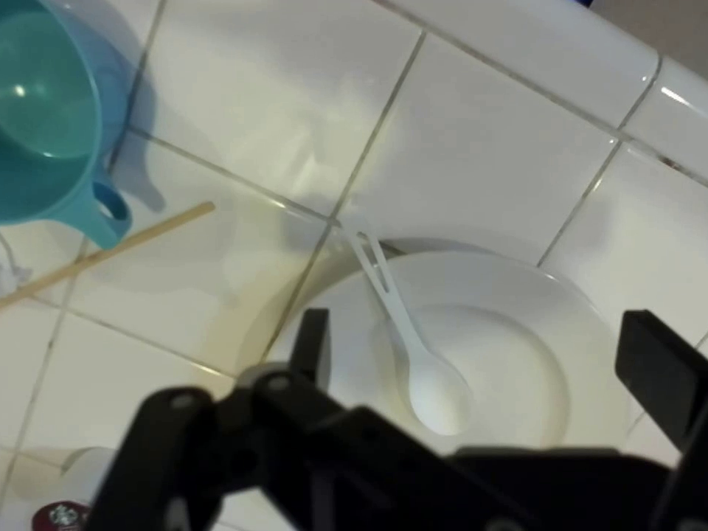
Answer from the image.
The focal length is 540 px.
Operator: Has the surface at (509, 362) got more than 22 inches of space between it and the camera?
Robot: nope
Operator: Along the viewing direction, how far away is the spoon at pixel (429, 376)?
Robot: roughly 12.2 inches
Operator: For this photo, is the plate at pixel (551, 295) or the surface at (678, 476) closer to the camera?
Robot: the surface at (678, 476)
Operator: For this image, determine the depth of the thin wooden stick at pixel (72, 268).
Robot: roughly 11.8 inches
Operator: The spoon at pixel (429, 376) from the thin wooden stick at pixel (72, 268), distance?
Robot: roughly 8.1 inches
